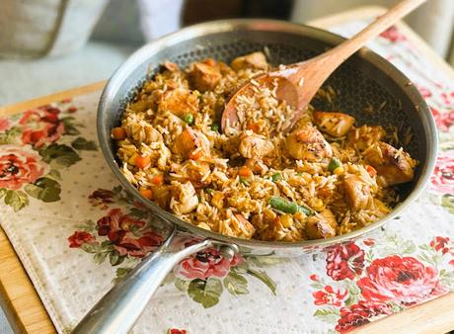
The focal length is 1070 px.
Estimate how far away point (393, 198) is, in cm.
82.0
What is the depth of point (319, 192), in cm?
79.3
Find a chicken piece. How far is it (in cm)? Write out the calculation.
Position in the image: (391, 164)
Opposite edges: (368, 150), (412, 179)
Span in the image = sqrt((412 - 368)**2 + (179 - 150)**2) = 53 px
Real span ~ 4.0 cm
Depth = focal length * real span / span in the image = 1070 * 4.0 / 53 = 80.8 cm
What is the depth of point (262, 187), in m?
0.79
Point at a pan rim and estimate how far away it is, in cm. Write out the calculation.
Position in the image: (271, 28)
Opposite edges: (100, 99), (434, 149)
Span in the image = sqrt((434 - 100)**2 + (149 - 99)**2) = 338 px
Real span ~ 27.5 cm
Depth = focal length * real span / span in the image = 1070 * 27.5 / 338 = 87.1 cm
